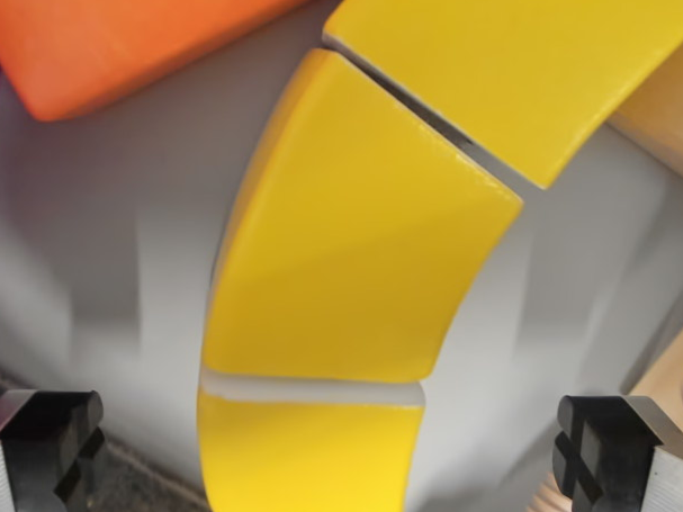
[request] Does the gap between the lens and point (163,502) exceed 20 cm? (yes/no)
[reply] No.
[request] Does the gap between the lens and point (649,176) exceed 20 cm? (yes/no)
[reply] No.
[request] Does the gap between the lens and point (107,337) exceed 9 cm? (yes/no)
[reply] Yes.
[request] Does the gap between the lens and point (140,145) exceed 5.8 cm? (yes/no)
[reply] Yes.
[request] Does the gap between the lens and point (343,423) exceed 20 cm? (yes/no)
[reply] No.
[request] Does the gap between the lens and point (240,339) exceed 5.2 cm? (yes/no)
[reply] Yes.
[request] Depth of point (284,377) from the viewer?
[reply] 9.2 cm or so.
